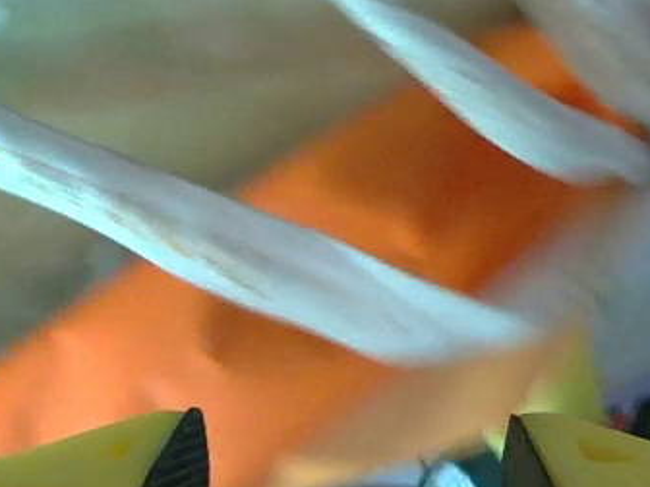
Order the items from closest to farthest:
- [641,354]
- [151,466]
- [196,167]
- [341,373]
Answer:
[151,466], [341,373], [196,167], [641,354]

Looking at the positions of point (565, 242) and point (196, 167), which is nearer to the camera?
point (565, 242)

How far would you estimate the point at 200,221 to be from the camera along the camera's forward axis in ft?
0.488

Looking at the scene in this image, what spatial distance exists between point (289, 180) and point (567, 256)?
68mm

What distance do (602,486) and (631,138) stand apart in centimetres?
12.0

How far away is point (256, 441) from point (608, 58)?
117 millimetres

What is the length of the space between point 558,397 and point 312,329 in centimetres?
11.9

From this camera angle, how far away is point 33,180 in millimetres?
152

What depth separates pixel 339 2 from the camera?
0.167 metres

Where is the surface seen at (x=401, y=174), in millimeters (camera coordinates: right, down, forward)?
(18, -17, 181)

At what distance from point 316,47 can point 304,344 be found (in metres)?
0.069

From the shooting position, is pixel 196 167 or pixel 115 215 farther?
pixel 196 167

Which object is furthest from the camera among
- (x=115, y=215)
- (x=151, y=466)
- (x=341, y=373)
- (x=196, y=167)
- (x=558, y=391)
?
(x=558, y=391)

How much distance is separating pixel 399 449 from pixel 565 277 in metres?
0.062

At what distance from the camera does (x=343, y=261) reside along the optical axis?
5.99 inches

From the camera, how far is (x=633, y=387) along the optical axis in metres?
0.684

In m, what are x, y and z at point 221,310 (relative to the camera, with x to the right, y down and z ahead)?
(-0.024, 0.015, 0.182)

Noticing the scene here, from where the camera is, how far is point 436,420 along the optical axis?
19.4 cm

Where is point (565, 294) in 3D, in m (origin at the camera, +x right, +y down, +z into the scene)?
(0.056, 0.012, 0.177)

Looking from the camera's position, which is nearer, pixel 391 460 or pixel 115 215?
pixel 115 215

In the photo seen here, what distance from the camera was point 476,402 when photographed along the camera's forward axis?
19.6 cm

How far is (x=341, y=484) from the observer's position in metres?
0.203

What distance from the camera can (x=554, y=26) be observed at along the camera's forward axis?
16.9cm
